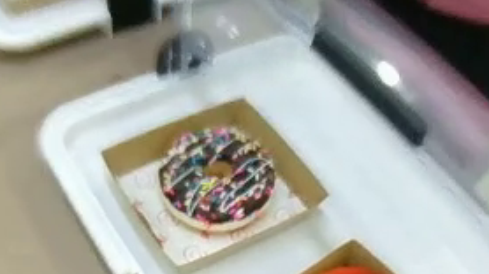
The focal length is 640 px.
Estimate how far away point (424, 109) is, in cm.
34.9
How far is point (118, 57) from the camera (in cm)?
62.4
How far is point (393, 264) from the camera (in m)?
0.513
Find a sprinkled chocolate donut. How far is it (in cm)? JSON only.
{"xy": [217, 178], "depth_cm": 49.9}
